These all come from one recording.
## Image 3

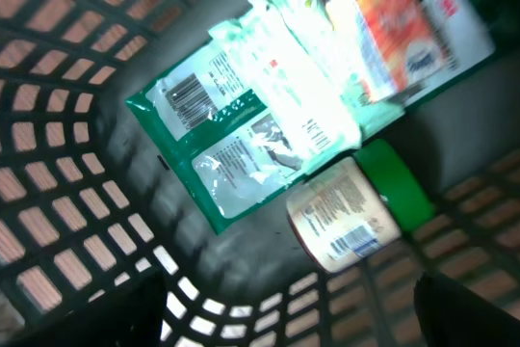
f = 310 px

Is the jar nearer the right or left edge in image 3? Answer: Right.
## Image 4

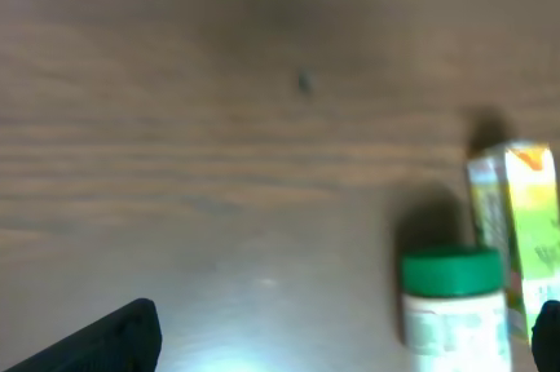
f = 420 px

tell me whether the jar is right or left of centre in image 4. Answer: Right.
